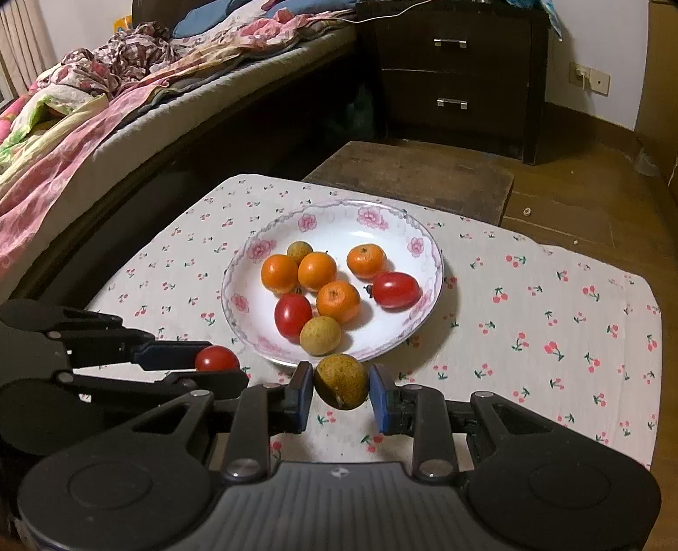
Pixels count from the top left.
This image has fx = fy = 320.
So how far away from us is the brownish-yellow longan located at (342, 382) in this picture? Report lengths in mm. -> Looks like 135 millimetres.
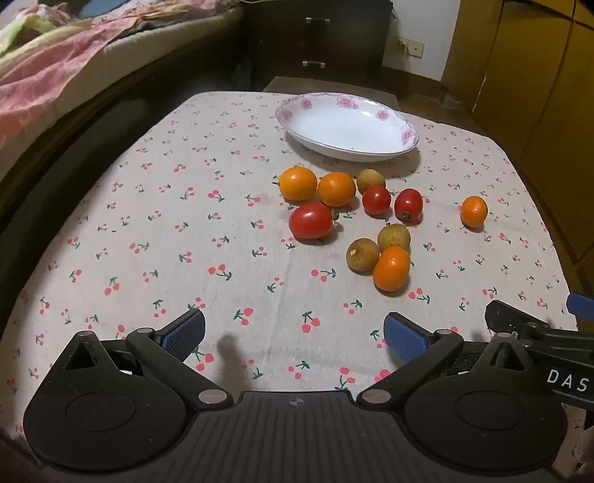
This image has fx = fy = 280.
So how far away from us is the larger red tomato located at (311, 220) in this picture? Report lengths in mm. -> Looks like 223 millimetres.
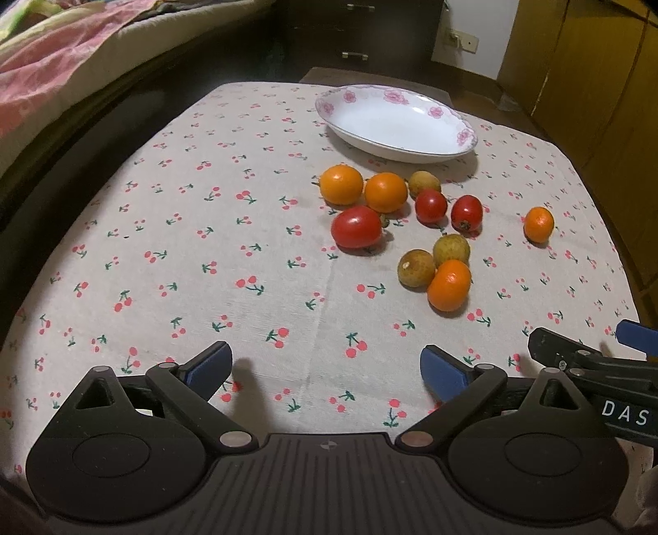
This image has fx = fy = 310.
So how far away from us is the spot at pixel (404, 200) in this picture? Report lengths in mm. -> Looks like 241 millimetres.
